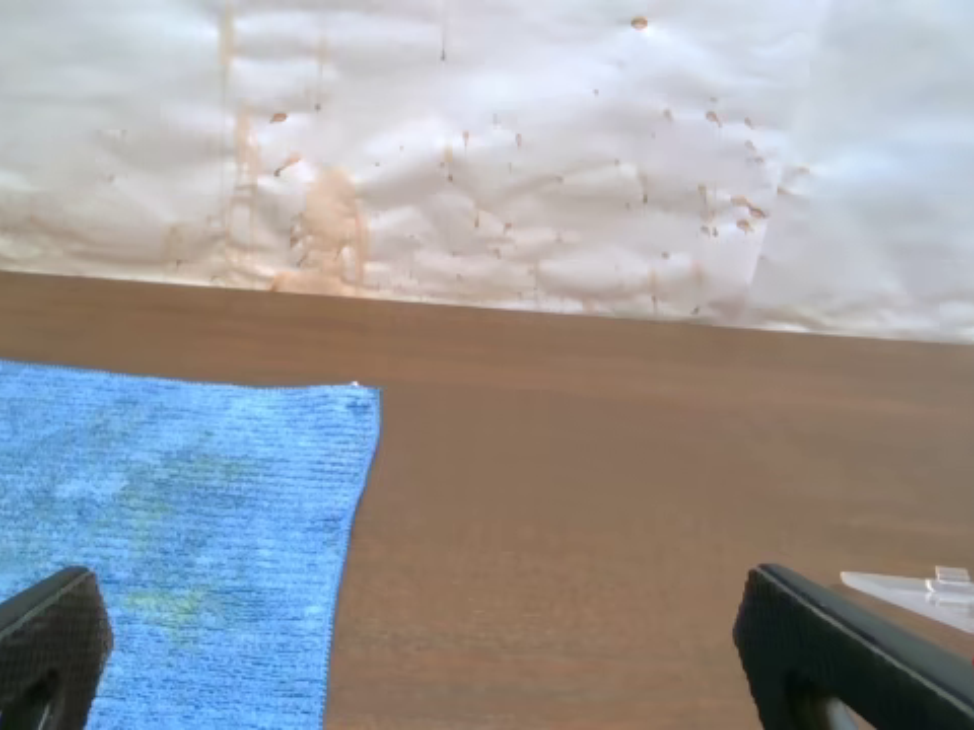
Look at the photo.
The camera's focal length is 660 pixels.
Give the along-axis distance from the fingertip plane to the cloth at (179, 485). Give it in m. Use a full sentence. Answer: Counting only the direction the gripper points, the cloth at (179, 485) is ahead of the jaw tips by 0.22 m.
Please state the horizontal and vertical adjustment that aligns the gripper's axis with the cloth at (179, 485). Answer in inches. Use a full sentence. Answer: Aligning the claw with the cloth at (179, 485) in the gripper's frame takes 6 in left and 6 in down.
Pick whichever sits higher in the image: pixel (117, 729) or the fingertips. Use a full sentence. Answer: The fingertips are higher in the image.
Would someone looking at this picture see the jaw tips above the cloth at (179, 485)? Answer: No.
